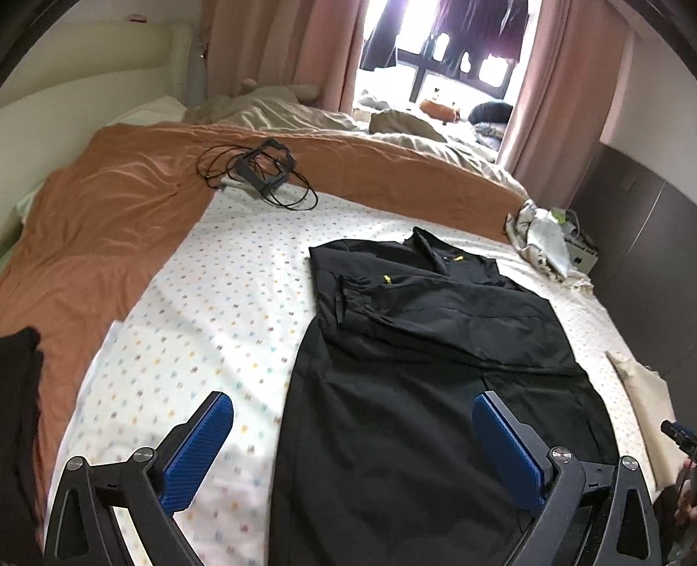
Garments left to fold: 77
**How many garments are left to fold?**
77 garments

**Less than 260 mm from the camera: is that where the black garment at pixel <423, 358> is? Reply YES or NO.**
NO

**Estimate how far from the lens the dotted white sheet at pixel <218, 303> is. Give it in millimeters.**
390 mm

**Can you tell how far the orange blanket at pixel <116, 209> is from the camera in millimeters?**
455 mm

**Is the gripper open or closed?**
It is open

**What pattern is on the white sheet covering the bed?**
Dots

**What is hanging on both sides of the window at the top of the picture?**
Pink curtains

